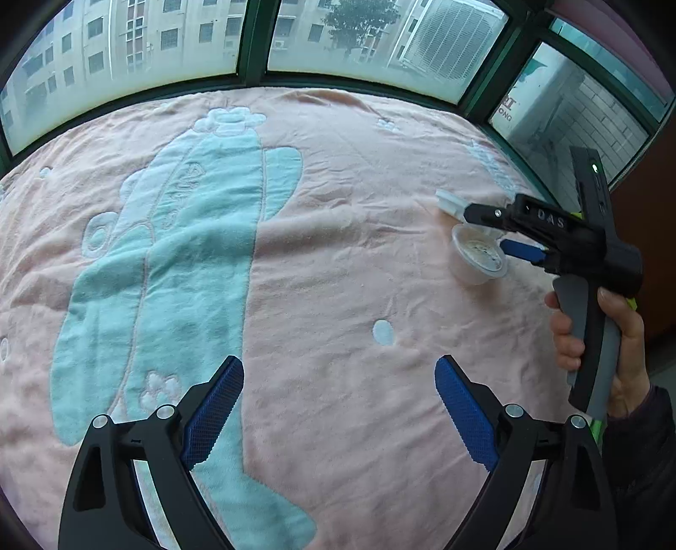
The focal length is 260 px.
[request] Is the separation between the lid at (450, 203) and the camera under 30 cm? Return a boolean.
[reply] True
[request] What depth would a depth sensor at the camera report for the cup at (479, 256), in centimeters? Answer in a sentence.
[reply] It's about 22.1 cm away.
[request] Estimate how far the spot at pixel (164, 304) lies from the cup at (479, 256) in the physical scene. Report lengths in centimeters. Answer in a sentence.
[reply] They're about 27.2 cm apart.
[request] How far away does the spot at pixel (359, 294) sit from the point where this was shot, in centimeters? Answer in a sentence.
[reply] It's roughly 20.5 cm from the lens.
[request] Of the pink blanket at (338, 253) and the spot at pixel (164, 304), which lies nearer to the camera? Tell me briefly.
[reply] Closer: the spot at pixel (164, 304)
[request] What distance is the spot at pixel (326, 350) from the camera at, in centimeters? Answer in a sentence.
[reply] The spot at pixel (326, 350) sits about 17.7 cm away.
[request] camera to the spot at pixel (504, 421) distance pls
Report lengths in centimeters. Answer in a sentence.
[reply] The spot at pixel (504, 421) sits about 6.4 cm away.
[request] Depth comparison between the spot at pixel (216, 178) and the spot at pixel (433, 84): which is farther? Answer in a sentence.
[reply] The spot at pixel (433, 84) is more distant.
